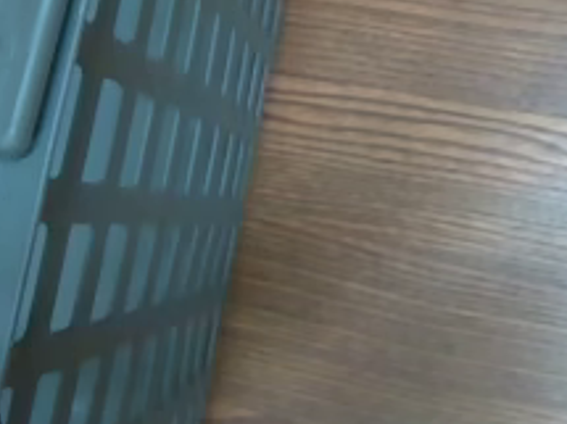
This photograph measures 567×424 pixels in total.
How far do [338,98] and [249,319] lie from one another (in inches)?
4.54

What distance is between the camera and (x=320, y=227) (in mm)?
420

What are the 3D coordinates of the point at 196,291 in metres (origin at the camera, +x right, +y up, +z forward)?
(-0.032, -0.031, 0.355)

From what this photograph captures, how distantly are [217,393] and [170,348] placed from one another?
0.351 feet

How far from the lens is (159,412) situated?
330 millimetres

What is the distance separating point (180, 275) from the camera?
1.053 feet

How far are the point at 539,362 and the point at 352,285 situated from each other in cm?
9.5

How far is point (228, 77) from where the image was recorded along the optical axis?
1.100ft

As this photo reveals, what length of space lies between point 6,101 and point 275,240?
0.904 feet

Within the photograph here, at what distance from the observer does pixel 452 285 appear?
0.403m

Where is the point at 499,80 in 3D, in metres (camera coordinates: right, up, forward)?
(0.105, 0.063, 0.400)

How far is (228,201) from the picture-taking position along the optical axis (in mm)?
379

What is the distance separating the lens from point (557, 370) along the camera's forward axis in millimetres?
389

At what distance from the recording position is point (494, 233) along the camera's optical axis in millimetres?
399

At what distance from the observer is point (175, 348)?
0.340 m

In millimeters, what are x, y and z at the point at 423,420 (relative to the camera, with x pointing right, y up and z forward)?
(67, -97, 405)

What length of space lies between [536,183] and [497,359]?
0.278ft

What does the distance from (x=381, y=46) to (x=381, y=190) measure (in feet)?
0.234
